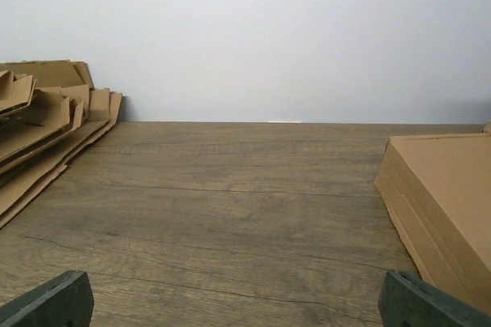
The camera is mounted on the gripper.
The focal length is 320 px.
[request] Tell me the sideways offset of the carton at (432, 180) relative to the end effector.
A) left: 149mm
B) right: 149mm
[reply] B
[request] In this picture, how far from the camera is the carton at (432, 180)?
A) 236mm
B) 507mm
[reply] A
